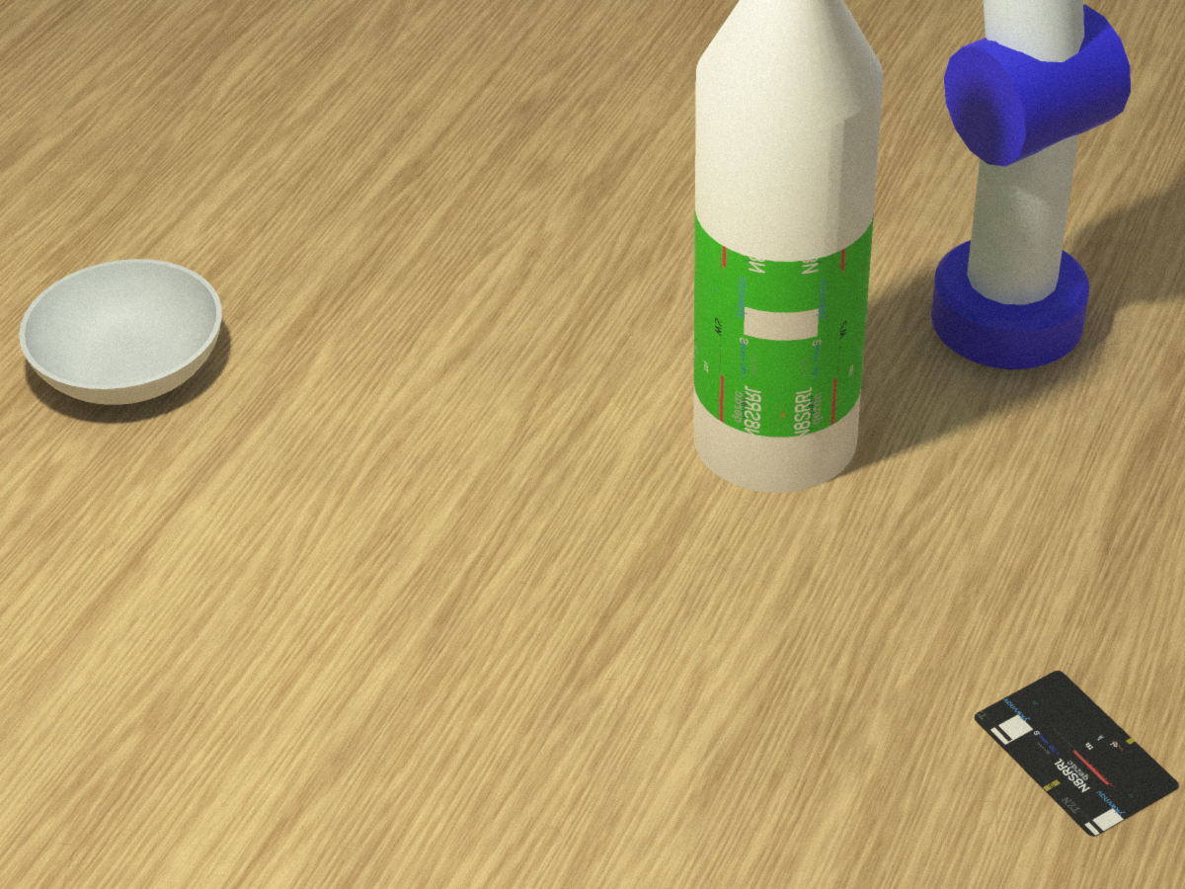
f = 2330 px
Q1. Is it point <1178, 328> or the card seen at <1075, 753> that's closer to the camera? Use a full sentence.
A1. Of point <1178, 328> and the card seen at <1075, 753>, the shallower in depth is the card seen at <1075, 753>.

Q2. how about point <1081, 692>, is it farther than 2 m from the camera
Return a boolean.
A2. false

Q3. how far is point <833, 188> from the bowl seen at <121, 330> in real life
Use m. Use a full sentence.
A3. distance from the bowl seen at <121, 330> to point <833, 188> is roughly 0.45 m

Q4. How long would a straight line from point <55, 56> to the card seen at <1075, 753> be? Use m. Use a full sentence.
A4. The card seen at <1075, 753> lies at a distance from point <55, 56> of about 0.84 m.

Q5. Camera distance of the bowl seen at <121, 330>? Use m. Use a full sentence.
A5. The bowl seen at <121, 330> has a depth from the camera of 1.33 m.

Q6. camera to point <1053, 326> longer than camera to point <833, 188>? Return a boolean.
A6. true

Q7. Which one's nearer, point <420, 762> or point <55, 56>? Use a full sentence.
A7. Between point <420, 762> and point <55, 56>, the one more in the foreground is point <420, 762>.

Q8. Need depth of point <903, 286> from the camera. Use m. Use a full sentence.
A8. Looking through the camera, point <903, 286> is about 1.34 m away.

